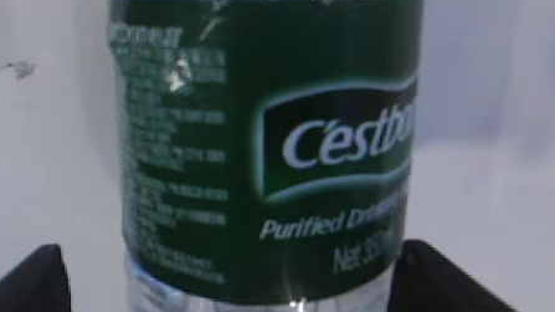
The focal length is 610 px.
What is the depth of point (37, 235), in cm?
17.4
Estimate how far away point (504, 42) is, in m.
0.15
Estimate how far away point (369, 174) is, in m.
0.11
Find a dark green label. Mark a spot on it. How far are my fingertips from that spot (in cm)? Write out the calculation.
Where the fingertips would meet: at (226, 259), depth ≈ 12.1 cm
Dark green label: at (267, 111), depth ≈ 9.8 cm
Ahead = object depth − fingertip depth = 9.8 − 12.1 = -2.3 cm
Right of the fingertips ≈ 0.7 cm
Down from the fingertips ≈ -2.9 cm
Distance = √(ahead² + right² + down²) = √((-2.3)² + 0.7² + (-2.9)²) = 3.8 cm
